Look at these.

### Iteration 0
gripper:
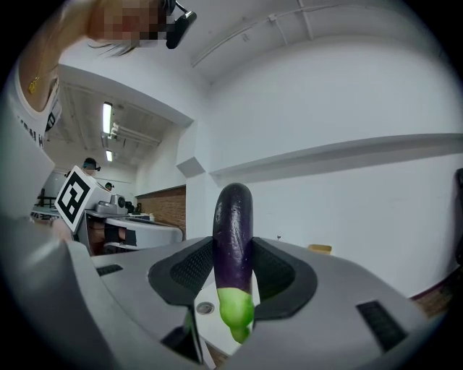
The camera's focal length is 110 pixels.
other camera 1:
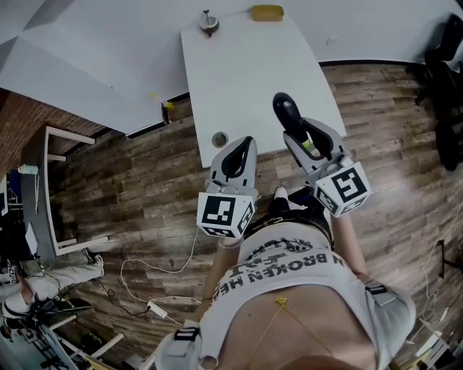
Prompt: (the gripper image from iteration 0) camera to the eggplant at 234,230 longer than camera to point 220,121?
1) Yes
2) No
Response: 2


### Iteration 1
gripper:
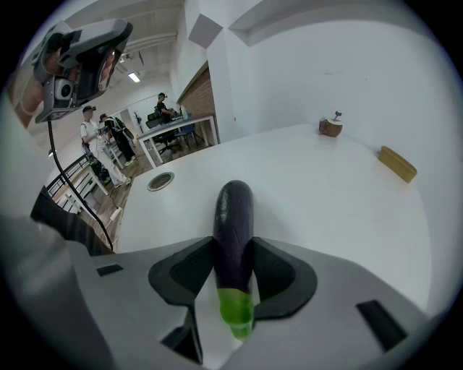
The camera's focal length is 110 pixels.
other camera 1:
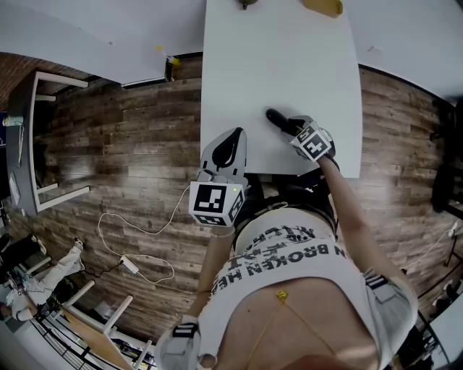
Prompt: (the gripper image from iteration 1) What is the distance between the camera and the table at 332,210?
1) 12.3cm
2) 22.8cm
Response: 1

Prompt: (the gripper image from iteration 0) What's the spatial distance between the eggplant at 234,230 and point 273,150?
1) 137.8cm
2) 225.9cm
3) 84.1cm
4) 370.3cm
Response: 3

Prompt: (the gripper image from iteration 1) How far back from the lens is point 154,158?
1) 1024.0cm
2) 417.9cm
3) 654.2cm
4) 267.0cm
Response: 4

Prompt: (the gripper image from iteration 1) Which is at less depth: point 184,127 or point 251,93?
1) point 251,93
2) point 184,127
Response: 1

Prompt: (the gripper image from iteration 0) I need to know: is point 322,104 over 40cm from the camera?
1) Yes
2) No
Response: 1

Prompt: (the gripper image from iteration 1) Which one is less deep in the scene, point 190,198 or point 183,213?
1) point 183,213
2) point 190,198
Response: 1

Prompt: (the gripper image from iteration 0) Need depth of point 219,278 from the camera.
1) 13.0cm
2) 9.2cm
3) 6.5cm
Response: 2

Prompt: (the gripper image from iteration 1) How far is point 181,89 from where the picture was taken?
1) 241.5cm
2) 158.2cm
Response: 1

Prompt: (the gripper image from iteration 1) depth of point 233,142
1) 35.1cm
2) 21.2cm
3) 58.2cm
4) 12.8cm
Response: 1

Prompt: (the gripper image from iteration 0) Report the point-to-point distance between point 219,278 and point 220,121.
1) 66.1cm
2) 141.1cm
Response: 2

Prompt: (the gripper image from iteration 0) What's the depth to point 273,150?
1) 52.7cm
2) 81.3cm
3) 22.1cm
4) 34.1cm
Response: 2

